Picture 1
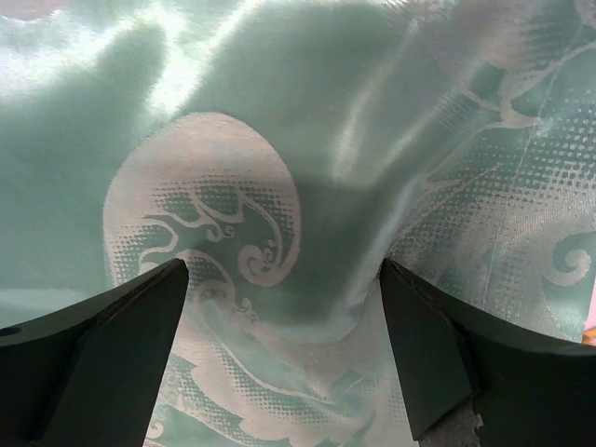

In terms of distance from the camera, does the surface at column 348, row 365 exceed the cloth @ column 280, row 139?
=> yes
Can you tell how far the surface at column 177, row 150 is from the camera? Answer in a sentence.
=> From where the picture was taken, the surface at column 177, row 150 is about 128 mm away.
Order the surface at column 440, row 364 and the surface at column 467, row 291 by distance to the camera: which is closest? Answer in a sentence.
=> Of the surface at column 440, row 364 and the surface at column 467, row 291, the one in front from the camera's view is the surface at column 440, row 364.
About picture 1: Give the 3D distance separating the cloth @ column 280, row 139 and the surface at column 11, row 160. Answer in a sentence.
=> In the real scene, the cloth @ column 280, row 139 and the surface at column 11, row 160 are separated by 109 mm, point to point.
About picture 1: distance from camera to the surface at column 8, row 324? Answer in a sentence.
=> The distance between the camera and the surface at column 8, row 324 comes out to 186 mm.
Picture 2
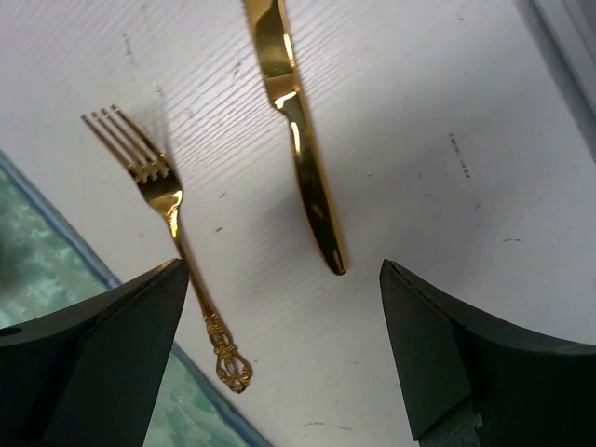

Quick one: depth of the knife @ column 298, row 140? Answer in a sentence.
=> The camera sees the knife @ column 298, row 140 at a depth of 199 mm.
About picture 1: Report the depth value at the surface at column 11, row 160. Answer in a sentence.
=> Along the camera's viewing axis, the surface at column 11, row 160 is 143 mm out.
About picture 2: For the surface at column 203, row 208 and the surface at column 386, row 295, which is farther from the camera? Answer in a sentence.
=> Depth comparison of the surface at column 203, row 208 and the surface at column 386, row 295: the farther is the surface at column 203, row 208.
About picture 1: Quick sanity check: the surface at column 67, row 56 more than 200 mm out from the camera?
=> no
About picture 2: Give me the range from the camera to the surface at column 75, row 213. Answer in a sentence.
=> The surface at column 75, row 213 sits 228 mm from the camera.
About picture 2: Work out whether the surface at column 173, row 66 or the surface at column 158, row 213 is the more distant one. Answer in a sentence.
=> Comparing the surface at column 158, row 213 and the surface at column 173, row 66, the more distant object is the surface at column 158, row 213.
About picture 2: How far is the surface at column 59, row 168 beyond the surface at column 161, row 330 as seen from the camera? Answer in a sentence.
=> The difference in camera distance, the surface at column 59, row 168 minus the surface at column 161, row 330, is 96 mm.
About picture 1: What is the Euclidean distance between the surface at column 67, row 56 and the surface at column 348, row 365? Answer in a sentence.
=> The estimated distance from the surface at column 348, row 365 to the surface at column 67, row 56 is 164 mm.
